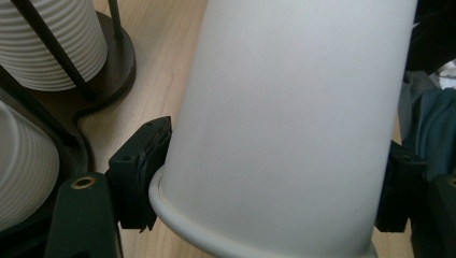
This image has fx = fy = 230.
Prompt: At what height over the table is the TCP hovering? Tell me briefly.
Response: I'd estimate 9.0 cm.

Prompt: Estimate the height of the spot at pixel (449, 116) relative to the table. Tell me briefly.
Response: It's 2.5 cm up.

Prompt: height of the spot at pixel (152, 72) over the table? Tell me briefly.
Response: Its height is 0.0 cm.

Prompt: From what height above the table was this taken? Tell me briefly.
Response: It's 19.1 cm up.

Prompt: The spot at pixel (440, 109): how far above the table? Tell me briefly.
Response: It's 1.8 cm up.

